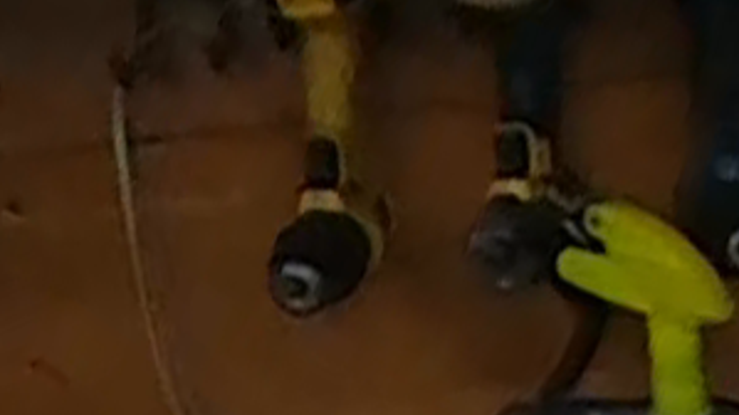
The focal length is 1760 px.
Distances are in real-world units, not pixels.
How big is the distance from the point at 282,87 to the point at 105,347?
192mm

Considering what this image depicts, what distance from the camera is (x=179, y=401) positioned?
1072 mm

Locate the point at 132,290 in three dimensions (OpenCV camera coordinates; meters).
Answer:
(-0.142, 0.050, 1.048)

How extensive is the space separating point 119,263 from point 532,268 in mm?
252

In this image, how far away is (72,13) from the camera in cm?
101.0

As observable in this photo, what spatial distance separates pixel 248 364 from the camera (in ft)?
3.359

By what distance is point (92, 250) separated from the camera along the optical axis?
1.049 meters

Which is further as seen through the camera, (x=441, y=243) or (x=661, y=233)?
(x=441, y=243)

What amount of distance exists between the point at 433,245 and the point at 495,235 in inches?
1.81

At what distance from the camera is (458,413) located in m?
1.018

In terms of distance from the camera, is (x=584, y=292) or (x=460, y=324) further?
(x=460, y=324)

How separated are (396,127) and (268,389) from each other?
186 mm

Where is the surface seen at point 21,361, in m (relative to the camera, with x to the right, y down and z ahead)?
(-0.221, 0.098, 1.099)

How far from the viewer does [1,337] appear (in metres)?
1.094

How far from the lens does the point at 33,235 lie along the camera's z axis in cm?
104.1

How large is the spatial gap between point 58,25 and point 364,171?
0.197 metres

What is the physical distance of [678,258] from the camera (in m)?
0.816

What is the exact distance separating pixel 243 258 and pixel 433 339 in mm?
115

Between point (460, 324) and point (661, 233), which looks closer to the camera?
point (661, 233)

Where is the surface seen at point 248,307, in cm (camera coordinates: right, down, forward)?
(-6.8, 5.6, 98.9)

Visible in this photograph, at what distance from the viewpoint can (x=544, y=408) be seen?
982 mm
